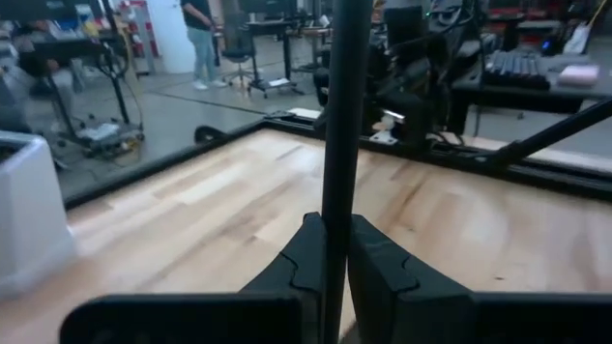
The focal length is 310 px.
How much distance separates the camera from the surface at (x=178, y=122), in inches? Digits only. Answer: 141.6
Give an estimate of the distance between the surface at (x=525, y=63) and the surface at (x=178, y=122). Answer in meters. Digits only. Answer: 3.427
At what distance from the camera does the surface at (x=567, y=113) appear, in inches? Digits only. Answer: 30.7
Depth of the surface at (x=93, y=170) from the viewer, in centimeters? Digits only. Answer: 254.0
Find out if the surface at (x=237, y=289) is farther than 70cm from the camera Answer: no
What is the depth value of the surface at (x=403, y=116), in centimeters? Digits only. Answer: 38.4
